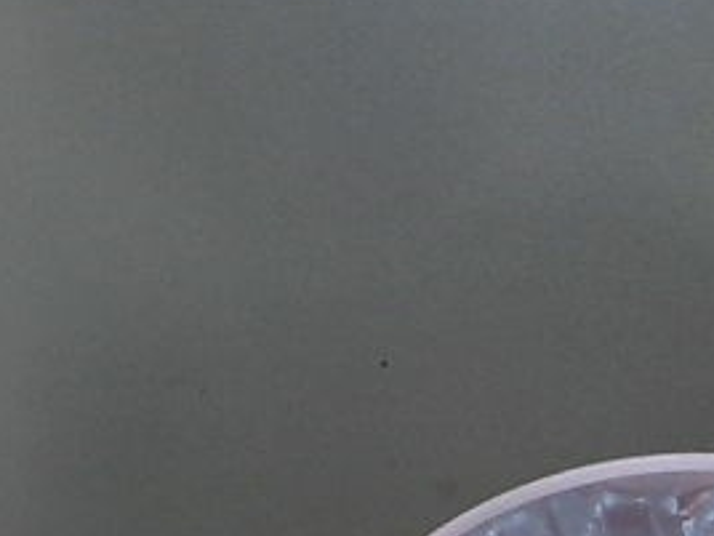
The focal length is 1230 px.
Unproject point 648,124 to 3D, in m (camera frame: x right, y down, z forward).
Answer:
(0.084, -0.042, 0.355)

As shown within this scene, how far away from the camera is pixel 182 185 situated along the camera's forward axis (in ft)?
1.22

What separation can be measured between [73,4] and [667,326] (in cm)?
20.3

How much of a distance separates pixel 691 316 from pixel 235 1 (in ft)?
0.54

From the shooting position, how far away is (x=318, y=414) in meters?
0.37

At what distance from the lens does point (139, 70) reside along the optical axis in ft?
1.23

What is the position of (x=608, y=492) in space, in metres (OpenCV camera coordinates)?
(0.058, 0.051, 0.287)

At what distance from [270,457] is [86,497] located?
58mm

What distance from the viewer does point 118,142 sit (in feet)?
1.23

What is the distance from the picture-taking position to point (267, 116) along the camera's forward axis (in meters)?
0.37

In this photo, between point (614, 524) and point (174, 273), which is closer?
point (614, 524)

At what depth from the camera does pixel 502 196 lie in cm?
36.0

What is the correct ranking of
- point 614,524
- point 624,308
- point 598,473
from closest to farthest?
point 598,473
point 614,524
point 624,308

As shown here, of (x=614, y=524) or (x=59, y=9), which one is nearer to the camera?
(x=614, y=524)

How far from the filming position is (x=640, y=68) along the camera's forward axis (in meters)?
0.35

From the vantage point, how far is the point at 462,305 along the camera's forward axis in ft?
1.18

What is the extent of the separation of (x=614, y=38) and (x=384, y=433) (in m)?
0.13

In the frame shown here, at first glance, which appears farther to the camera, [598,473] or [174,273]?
[174,273]

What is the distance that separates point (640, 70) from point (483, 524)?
15.3cm

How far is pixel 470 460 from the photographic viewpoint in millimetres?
360

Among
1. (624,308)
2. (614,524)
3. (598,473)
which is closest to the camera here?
(598,473)

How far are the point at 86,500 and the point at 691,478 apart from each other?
18.6 cm

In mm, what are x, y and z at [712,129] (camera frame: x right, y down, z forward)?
(102, -40, 353)
